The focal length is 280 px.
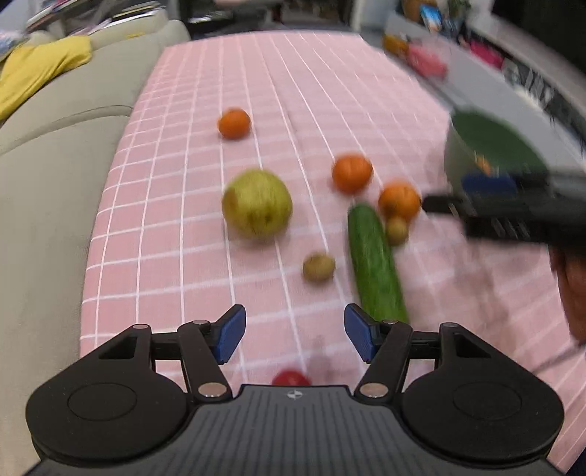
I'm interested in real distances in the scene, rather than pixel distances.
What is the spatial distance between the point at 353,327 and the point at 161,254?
20.8 centimetres

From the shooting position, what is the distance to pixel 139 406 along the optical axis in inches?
1.86

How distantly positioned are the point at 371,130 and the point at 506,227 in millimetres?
302

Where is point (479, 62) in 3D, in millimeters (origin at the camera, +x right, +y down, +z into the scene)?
(1189, -1143, 1182)

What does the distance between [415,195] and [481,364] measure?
233 mm

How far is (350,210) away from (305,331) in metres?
0.123

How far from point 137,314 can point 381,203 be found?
263 millimetres

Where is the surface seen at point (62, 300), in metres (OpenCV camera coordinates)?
(-0.257, 0.067, 0.218)

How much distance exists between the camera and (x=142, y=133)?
0.365m

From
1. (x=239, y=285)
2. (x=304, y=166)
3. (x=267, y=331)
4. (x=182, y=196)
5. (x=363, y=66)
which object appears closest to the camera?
(x=267, y=331)

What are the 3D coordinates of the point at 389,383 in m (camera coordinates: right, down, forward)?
(0.025, 0.037, 0.061)

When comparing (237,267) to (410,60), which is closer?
(237,267)

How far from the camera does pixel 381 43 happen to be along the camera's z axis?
1.890m

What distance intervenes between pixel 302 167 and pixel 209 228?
135mm

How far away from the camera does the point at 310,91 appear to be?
439mm

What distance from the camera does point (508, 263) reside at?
26.7 cm

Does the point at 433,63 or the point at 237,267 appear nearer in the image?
the point at 237,267

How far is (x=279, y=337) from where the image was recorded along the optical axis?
21.7cm

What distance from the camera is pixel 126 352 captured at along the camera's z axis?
7.5cm

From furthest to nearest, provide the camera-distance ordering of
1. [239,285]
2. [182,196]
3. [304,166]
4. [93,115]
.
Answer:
[93,115]
[304,166]
[182,196]
[239,285]

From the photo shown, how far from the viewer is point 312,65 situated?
0.517 m

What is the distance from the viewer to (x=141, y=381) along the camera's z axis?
57 mm

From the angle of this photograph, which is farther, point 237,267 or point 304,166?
point 304,166
